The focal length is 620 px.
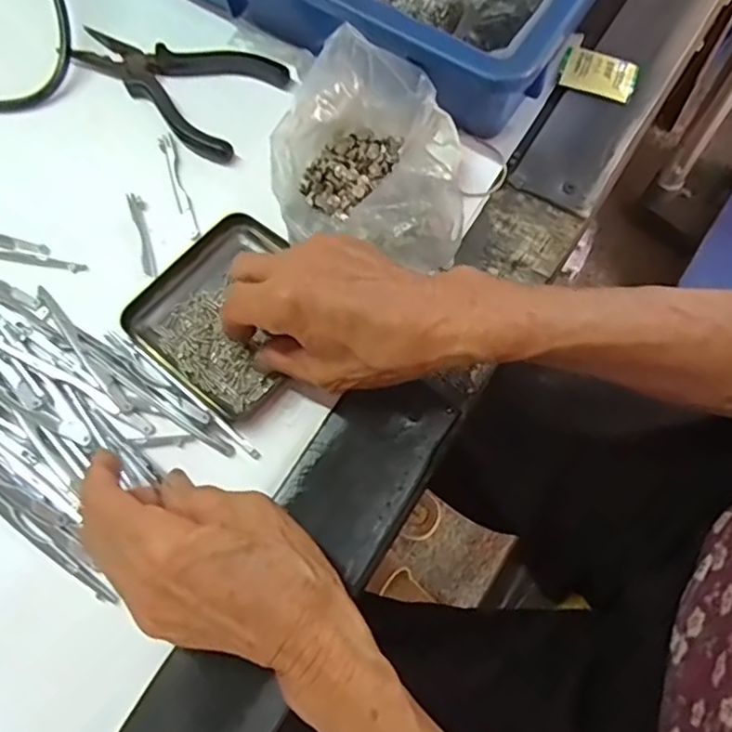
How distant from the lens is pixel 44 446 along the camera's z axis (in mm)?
319

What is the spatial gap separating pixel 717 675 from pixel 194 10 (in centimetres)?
51.7

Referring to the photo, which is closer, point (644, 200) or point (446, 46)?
point (446, 46)

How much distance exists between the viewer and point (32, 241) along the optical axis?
37.9cm

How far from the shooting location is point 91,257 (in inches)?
14.70

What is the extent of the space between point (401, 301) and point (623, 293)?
4.28 inches

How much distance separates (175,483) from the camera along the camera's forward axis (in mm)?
282

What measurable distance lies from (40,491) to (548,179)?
1.085ft

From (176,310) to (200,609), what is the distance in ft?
0.583

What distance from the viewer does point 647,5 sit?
429mm

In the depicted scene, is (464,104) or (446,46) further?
(464,104)

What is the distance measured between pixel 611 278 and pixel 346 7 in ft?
2.969

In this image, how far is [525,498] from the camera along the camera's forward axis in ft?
1.262

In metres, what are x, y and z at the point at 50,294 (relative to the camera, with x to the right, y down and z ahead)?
(-0.183, -0.041, 0.362)

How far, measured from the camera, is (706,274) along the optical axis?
0.990 metres

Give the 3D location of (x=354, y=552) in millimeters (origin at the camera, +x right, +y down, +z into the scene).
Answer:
(-5, 86, 288)

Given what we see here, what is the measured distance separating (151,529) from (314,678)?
0.268 feet

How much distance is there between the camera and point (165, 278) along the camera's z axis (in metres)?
0.359

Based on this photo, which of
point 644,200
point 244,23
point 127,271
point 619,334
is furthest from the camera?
point 644,200

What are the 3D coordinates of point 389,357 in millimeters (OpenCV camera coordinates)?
(10, -4, 264)

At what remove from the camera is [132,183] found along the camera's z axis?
1.290 feet

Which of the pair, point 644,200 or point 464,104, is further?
point 644,200

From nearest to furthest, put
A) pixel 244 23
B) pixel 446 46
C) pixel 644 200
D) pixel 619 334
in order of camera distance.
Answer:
pixel 619 334 < pixel 446 46 < pixel 244 23 < pixel 644 200
